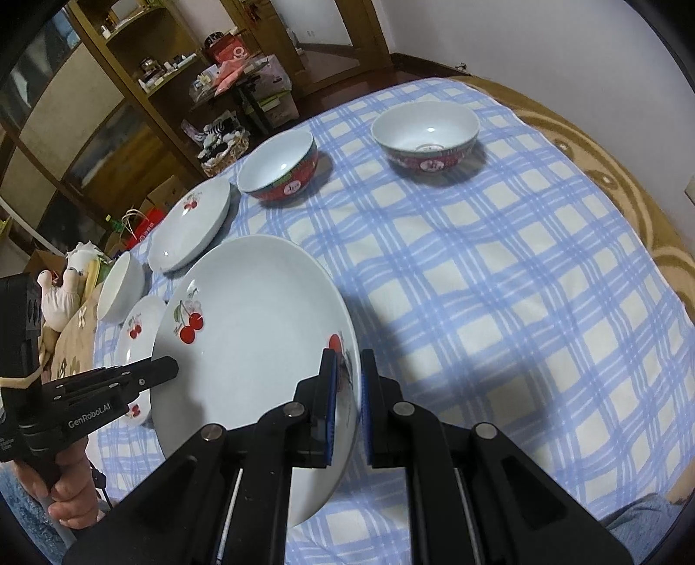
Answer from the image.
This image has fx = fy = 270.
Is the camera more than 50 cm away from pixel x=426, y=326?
No

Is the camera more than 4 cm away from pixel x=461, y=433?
Yes

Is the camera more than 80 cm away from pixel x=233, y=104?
Yes

